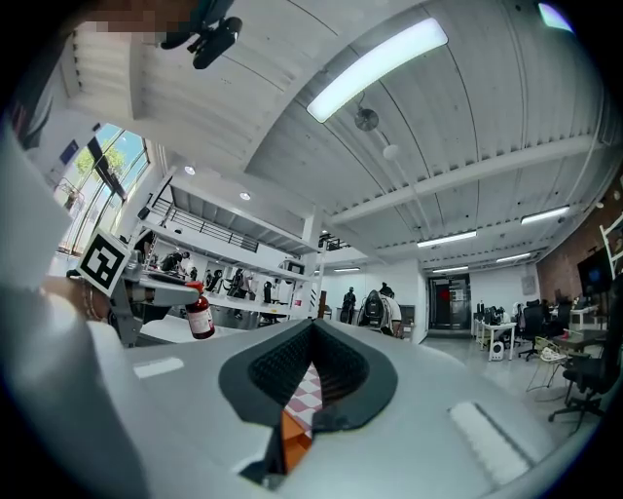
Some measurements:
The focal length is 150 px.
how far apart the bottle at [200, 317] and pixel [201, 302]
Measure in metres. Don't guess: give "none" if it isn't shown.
0.03
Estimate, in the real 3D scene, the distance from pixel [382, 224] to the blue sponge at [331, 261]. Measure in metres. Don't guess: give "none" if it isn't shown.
none
